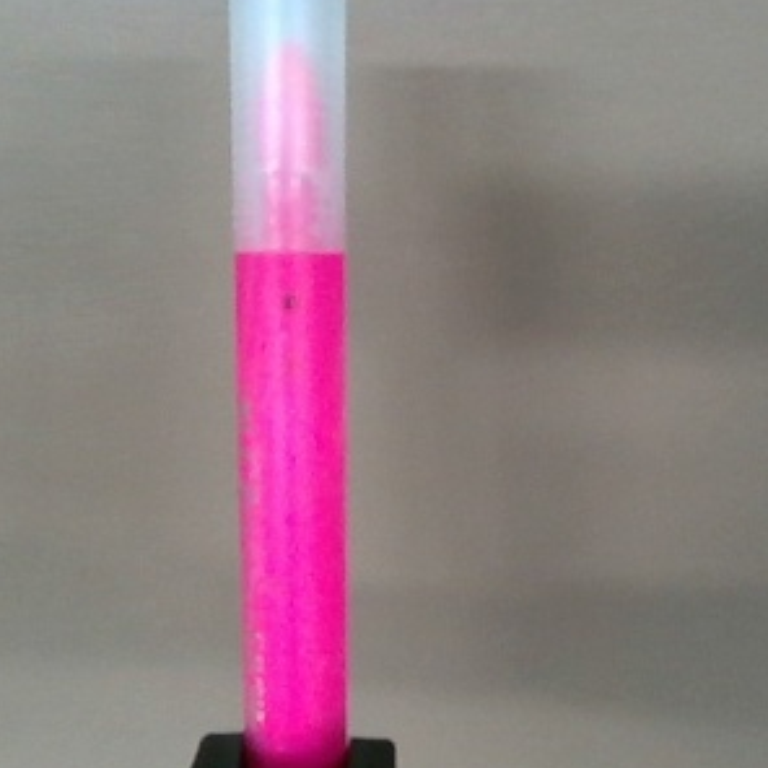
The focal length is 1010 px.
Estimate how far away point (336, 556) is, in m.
0.14
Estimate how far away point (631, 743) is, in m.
0.24
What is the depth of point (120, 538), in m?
0.23
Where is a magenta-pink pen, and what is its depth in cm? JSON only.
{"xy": [286, 9], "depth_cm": 12.2}
